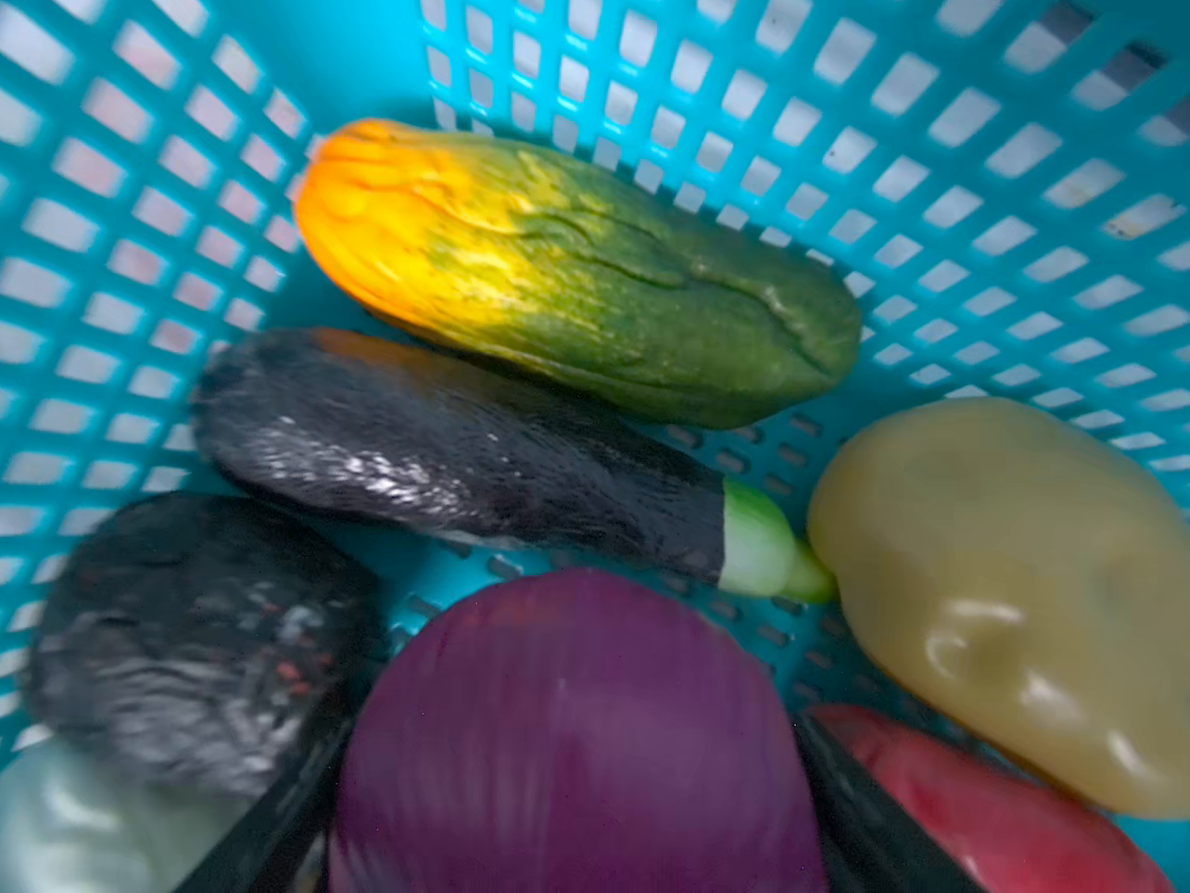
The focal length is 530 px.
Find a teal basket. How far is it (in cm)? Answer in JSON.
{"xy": [36, 273], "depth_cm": 9.0}
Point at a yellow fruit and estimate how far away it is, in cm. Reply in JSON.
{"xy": [1038, 601], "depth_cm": 10.3}
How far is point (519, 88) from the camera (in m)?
0.11
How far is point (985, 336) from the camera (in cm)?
12.0
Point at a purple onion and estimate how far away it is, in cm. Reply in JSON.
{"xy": [572, 708], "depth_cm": 6.4}
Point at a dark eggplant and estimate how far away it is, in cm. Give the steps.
Pixel: (447, 452)
Endpoints: (195, 395), (779, 509)
Span in pixels = √((779 - 195)² + (509 - 395)²) = 595 px
Actual span ≈ 13.4 cm
Depth = focal length × actual span / span in pixels = 530 × 13.4 / 595 = 11.9 cm
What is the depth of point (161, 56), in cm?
9.3
